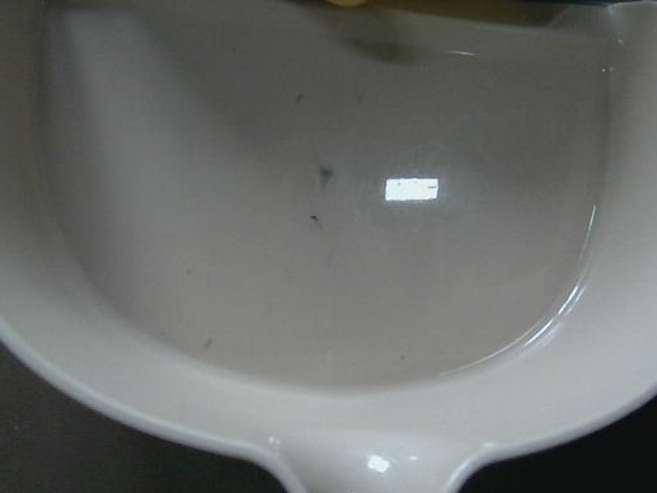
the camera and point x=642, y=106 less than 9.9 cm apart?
No.
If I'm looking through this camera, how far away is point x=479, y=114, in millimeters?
226 mm.
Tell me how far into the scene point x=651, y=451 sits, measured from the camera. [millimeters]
220 mm.
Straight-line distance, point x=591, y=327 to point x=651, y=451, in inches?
2.2 in.
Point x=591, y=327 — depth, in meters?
0.209 m.
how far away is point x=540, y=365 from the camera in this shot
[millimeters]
208 mm.
